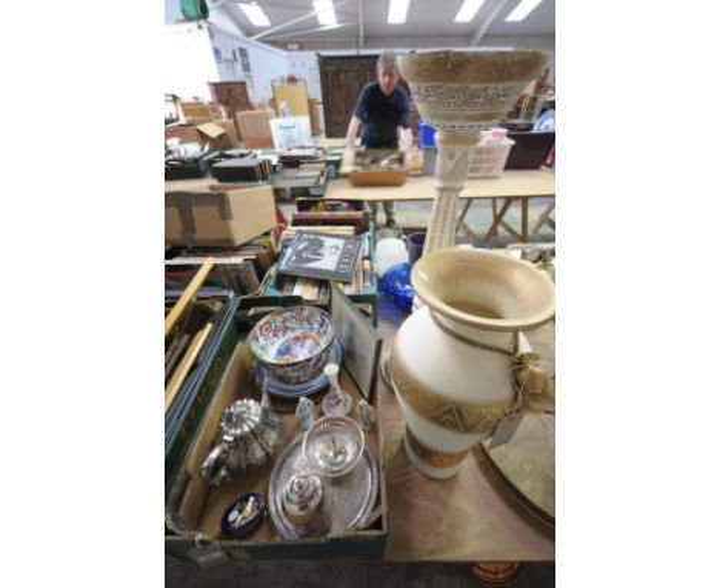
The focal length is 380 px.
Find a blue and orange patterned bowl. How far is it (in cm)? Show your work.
Location: (293, 344)
Edge pixels: (256, 356), (333, 330)
Size in the image = √((333 − 256)² + (356 − 330)²) = 81 px
Physical size ≈ 20.7 cm
Depth = focal length × physical size / size in the image = 380 × 20.7 / 81 = 97.1 cm
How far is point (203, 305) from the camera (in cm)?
100.7
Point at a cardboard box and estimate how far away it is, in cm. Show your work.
Location: (214, 501)
Edge pixels: (180, 473), (386, 522)
Size in the image = √((386 − 180)² + (522 − 473)²) = 212 px
Physical size ≈ 38.8 cm
Depth = focal length × physical size / size in the image = 380 × 38.8 / 212 = 69.5 cm
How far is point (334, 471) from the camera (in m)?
0.74
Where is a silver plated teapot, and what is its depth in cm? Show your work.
Location: (243, 439)
Edge pixels: (208, 482), (270, 404)
Size in the image = √((270 − 208)² + (482 − 404)²) = 100 px
Physical size ≈ 20.0 cm
Depth = focal length × physical size / size in the image = 380 × 20.0 / 100 = 76.0 cm
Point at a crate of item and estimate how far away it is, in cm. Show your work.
Location: (282, 464)
Edge pixels: (205, 562), (380, 340)
Size in the image = √((380 − 205)² + (562 − 340)²) = 283 px
Physical size ≈ 55.4 cm
Depth = focal length × physical size / size in the image = 380 × 55.4 / 283 = 74.4 cm
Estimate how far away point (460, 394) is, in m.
0.59
